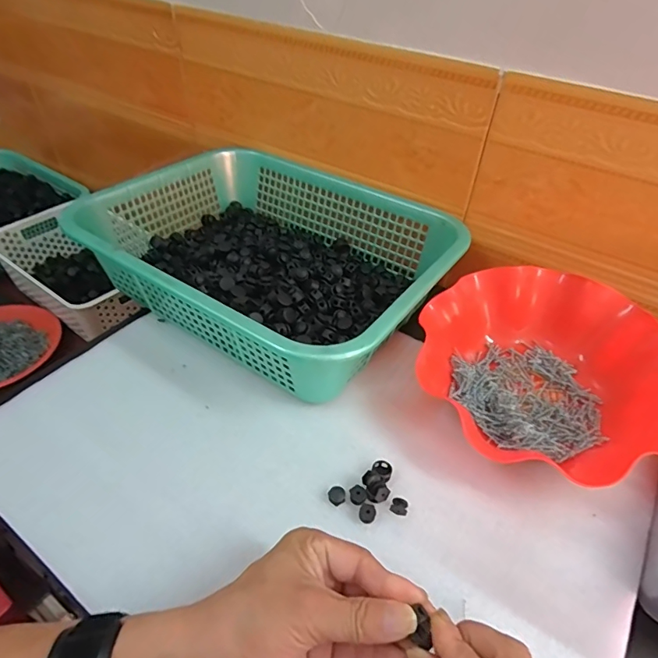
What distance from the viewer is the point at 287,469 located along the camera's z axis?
401mm

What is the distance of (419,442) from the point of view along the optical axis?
425mm

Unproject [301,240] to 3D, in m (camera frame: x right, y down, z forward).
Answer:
(-0.038, -0.120, 0.629)

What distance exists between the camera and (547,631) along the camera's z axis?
0.31m

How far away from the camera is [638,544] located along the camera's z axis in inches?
14.08

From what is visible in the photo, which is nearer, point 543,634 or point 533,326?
point 543,634

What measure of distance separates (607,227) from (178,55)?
1.986 ft

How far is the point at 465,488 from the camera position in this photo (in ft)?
1.28

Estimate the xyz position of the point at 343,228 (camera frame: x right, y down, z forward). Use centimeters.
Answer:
(2.0, -13.8, 63.0)

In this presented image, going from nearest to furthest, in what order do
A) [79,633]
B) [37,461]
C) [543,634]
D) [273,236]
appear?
[79,633], [543,634], [37,461], [273,236]

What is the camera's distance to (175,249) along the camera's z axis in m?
0.60

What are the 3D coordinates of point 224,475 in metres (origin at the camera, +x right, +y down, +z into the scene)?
(-0.089, 0.125, 0.394)

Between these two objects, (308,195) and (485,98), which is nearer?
(485,98)

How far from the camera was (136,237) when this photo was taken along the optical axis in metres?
0.59

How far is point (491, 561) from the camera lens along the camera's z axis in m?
0.34

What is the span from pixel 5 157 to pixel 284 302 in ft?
3.30

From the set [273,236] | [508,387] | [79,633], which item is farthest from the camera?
[273,236]

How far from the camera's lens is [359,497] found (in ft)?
1.23

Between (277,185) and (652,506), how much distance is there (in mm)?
573

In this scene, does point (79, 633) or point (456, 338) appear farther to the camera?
point (456, 338)

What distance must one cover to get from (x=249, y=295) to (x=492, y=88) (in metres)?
0.32

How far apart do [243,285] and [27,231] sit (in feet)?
2.04

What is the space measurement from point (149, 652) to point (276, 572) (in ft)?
0.25
